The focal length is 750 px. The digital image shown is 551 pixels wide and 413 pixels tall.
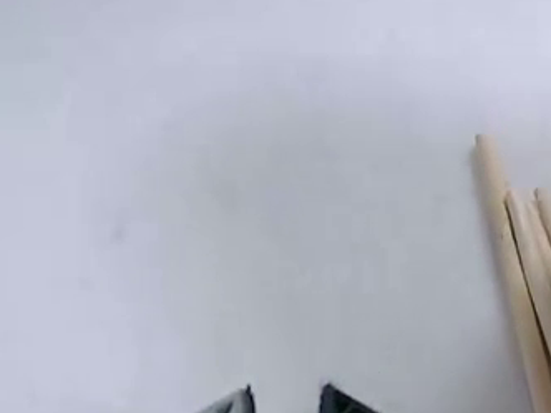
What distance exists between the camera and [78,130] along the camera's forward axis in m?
0.28

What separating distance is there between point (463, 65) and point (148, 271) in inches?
4.89

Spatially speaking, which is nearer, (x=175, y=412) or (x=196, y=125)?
(x=175, y=412)

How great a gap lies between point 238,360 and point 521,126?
0.11 m

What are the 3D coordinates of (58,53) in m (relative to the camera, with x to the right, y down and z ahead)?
(-0.084, -0.059, 0.302)

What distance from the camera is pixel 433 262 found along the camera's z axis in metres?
0.21

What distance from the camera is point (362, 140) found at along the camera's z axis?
9.64 inches

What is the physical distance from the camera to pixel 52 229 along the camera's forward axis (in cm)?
25.3

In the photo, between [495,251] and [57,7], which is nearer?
[495,251]

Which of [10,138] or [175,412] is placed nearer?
[175,412]

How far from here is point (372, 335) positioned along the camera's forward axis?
0.673 ft

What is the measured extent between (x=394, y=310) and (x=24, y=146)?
0.15m

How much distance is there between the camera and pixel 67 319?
232 mm

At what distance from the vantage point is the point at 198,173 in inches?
9.95

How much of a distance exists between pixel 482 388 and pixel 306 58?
0.14 metres

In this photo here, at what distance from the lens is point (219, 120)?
264 millimetres

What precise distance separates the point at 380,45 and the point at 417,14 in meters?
0.02

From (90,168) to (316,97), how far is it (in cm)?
8.2

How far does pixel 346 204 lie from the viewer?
23.2cm

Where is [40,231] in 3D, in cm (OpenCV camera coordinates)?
(-7.8, 0.9, 25.4)

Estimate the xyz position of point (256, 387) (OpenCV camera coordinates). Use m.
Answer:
(-0.005, 0.050, 0.204)
